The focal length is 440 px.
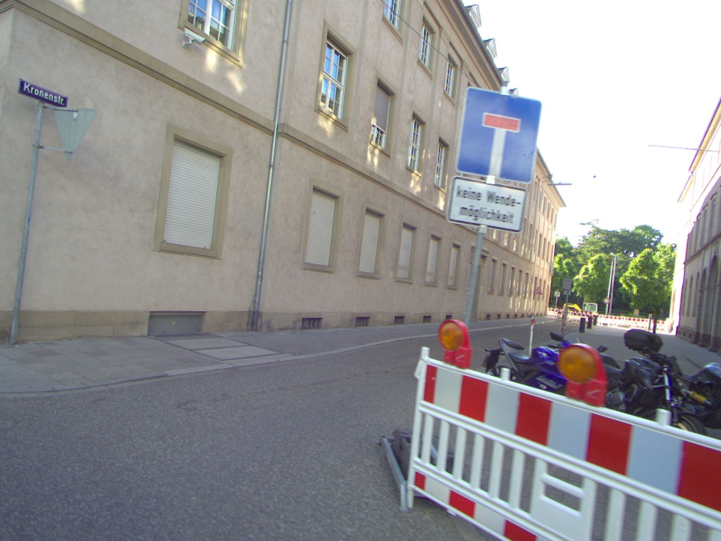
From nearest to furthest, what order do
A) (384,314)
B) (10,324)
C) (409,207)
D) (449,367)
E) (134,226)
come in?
1. (10,324)
2. (134,226)
3. (449,367)
4. (384,314)
5. (409,207)

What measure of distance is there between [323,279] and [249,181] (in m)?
3.71

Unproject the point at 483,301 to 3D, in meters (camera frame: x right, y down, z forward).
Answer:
(7.72, 1.87, 27.88)

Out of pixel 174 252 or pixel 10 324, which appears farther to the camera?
pixel 174 252

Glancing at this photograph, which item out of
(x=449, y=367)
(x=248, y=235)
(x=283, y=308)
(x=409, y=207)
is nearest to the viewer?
(x=449, y=367)

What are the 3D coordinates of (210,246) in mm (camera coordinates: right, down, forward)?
(-3365, -509, 9968)

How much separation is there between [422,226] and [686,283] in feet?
95.1

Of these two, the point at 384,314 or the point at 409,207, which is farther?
the point at 409,207

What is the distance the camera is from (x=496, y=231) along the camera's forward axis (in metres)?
3.27

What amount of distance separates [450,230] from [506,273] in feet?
41.2

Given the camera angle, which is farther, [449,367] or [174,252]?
[449,367]

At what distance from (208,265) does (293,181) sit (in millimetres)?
3159

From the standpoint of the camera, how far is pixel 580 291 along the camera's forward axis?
74161 mm

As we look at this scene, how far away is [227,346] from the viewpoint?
880 centimetres

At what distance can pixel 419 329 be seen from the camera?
1765 centimetres

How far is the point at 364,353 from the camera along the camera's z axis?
403 inches

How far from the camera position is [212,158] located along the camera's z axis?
9.84 meters

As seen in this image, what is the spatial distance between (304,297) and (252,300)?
1.74m

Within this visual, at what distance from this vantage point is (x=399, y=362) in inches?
376

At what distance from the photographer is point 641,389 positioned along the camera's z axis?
5.30 metres

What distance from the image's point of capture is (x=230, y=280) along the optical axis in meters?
10.3

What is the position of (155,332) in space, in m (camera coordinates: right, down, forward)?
(-4.13, 1.19, 8.89)

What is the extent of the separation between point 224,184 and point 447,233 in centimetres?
1346
